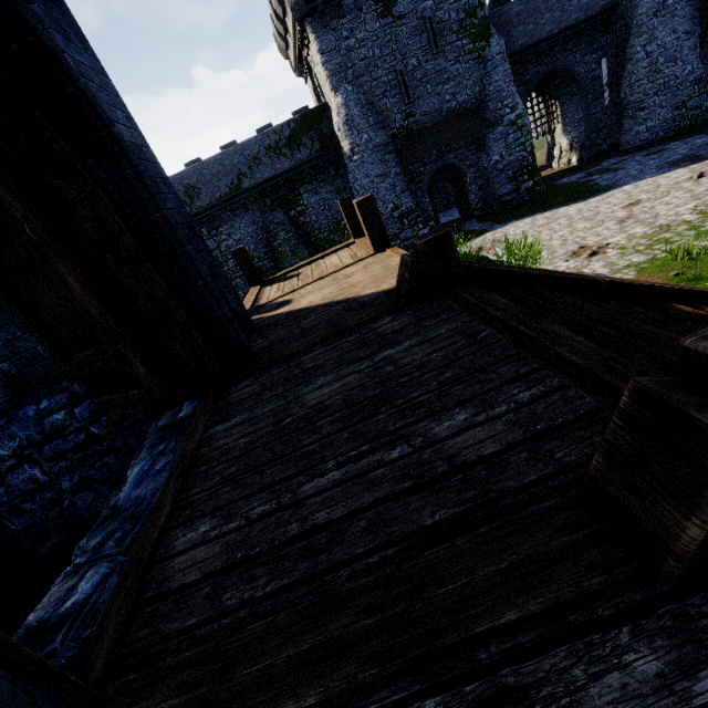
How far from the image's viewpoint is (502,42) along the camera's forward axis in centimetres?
2088

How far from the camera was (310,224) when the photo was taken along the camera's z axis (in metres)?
26.1

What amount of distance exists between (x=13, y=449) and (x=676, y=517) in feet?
20.5

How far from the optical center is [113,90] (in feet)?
13.4

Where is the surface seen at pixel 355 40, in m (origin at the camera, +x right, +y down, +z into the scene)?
(0.09, -17.51, 19.77)

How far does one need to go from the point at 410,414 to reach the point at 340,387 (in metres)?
0.80

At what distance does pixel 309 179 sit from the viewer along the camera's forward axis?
2481cm

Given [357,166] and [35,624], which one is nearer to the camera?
[35,624]

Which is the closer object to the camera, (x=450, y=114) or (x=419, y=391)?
(x=419, y=391)

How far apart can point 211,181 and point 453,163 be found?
52.4 ft

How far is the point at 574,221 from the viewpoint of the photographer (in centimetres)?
1548

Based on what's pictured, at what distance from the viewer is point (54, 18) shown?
3422 mm

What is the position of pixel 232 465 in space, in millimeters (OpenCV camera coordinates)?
(-862, 791, 2520)

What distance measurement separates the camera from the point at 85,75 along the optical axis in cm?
354

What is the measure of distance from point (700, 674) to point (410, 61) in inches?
1046

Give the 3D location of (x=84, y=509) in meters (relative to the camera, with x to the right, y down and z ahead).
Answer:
(-3.59, 2.07, 4.72)

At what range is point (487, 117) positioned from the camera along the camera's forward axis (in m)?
21.4

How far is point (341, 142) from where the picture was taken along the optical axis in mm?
21906

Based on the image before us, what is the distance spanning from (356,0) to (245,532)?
26266 mm

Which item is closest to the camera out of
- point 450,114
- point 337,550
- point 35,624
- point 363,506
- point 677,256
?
point 337,550

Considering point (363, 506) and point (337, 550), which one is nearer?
point (337, 550)

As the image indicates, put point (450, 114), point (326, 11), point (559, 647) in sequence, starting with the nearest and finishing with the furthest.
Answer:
1. point (559, 647)
2. point (326, 11)
3. point (450, 114)

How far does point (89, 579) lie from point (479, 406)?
250 centimetres
